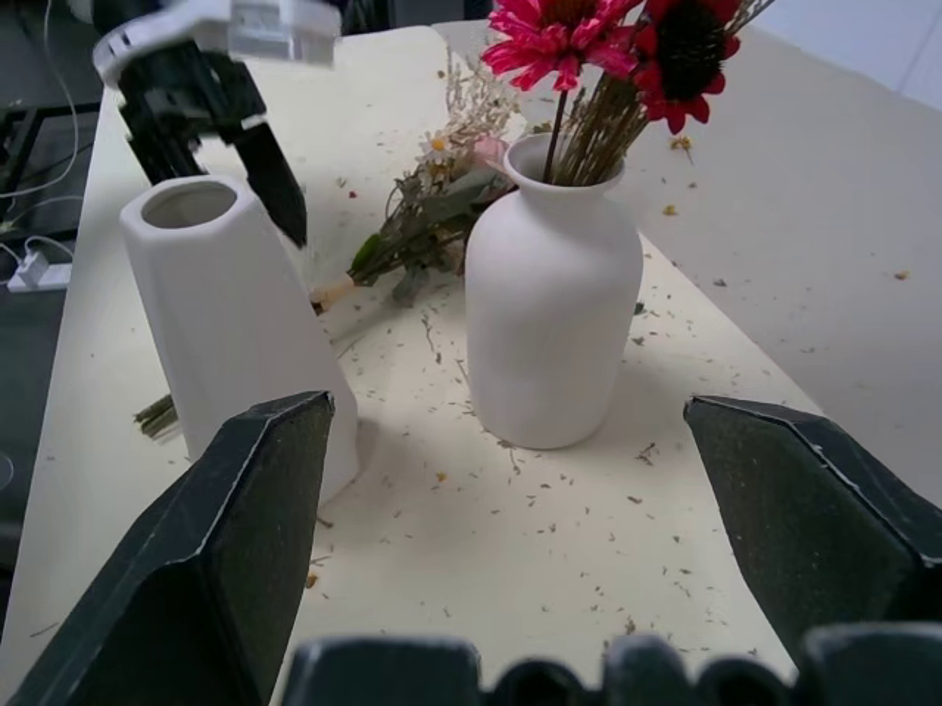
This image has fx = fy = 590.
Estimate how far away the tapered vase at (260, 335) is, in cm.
21.1
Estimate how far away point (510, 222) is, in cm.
23.1
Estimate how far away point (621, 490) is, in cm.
27.8
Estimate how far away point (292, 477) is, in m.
0.080
